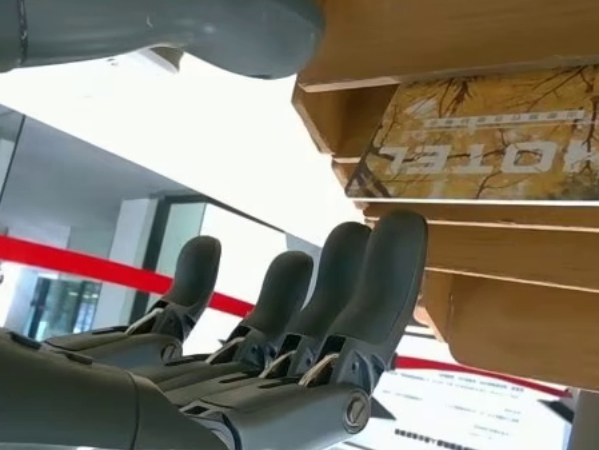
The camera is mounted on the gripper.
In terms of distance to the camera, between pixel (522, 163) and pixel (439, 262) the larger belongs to pixel (439, 262).
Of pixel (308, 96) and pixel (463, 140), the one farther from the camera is pixel (308, 96).
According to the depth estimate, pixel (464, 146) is 0.103 m from the camera.
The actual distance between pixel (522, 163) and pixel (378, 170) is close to 0.027 m.
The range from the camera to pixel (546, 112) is 0.099 m.
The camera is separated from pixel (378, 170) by 0.110 m.
